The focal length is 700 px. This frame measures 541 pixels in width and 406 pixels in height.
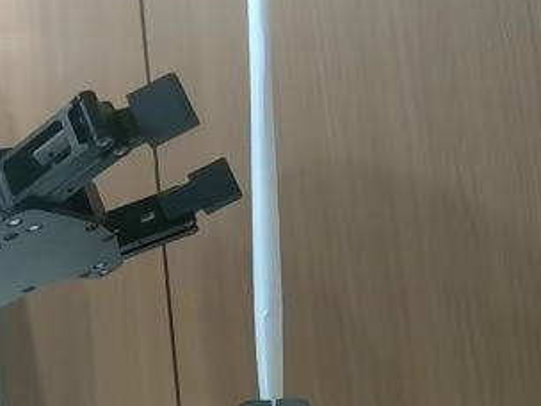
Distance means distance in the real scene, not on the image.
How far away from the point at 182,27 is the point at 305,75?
16.8 cm

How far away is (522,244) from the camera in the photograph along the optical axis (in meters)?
0.512

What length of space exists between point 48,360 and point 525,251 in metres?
0.624

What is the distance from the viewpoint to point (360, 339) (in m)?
0.594

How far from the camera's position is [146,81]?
0.761 m

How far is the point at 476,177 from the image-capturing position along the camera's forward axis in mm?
535

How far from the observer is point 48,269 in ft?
0.911

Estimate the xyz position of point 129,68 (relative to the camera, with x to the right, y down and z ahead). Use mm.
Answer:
(-158, -149, 781)

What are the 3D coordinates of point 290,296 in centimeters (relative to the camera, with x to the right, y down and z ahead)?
(1.8, 8.6, 64.2)

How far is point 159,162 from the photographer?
2.458ft

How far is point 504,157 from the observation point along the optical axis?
522 mm

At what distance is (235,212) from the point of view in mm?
682

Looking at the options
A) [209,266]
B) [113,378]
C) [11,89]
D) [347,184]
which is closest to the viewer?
[347,184]

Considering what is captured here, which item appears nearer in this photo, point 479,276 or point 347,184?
point 479,276

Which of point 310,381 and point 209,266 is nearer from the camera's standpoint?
point 310,381

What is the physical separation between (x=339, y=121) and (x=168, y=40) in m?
0.235

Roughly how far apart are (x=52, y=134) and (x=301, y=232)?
41.7cm
